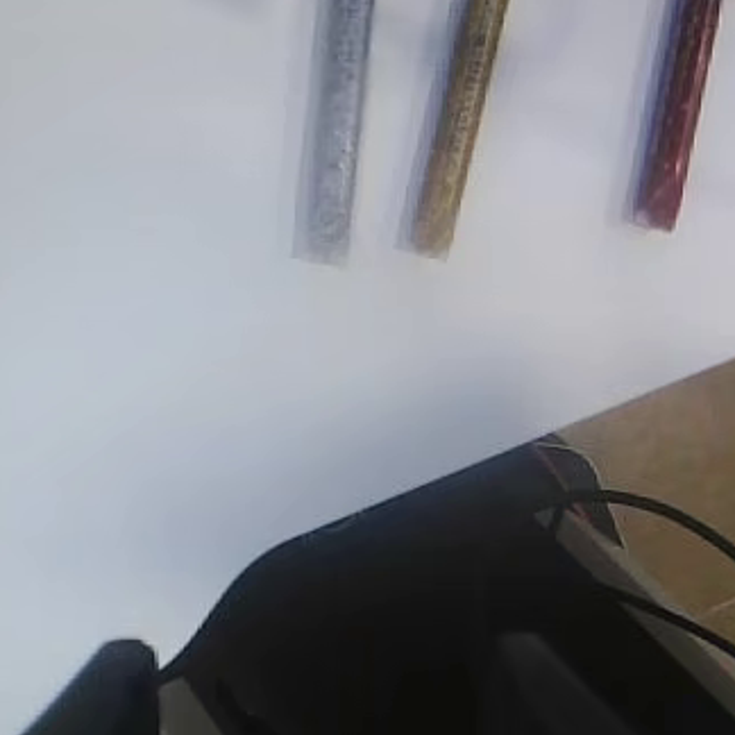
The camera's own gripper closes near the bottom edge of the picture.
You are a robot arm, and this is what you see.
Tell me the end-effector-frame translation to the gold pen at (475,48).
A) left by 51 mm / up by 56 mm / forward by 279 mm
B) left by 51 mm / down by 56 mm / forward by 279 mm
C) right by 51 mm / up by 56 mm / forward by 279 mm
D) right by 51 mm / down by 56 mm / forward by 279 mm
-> C)
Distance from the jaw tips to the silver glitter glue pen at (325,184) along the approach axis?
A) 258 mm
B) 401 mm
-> A)
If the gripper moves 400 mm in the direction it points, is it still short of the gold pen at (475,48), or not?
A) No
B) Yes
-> A)
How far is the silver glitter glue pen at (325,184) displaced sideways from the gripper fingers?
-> Right by 3 mm.
